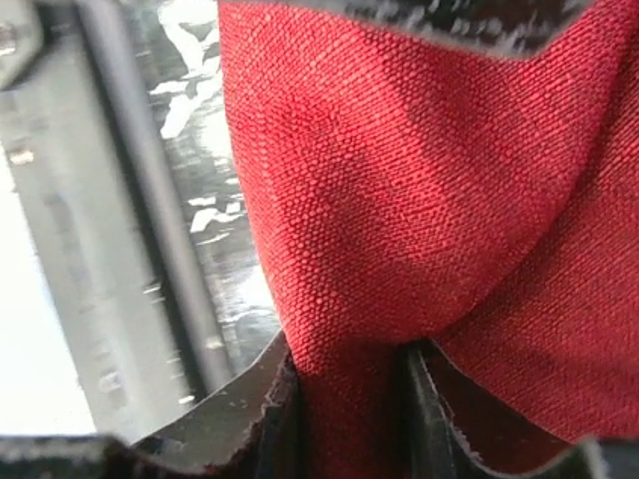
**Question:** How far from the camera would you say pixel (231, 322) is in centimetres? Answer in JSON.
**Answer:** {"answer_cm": 21.5}

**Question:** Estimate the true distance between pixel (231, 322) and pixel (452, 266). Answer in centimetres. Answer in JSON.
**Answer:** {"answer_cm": 12.7}

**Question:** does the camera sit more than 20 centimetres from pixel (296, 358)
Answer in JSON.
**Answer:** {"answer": false}

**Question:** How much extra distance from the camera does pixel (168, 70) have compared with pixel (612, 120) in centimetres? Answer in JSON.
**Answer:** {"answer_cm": 10.5}

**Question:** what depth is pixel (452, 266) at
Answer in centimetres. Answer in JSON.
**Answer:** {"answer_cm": 10.3}

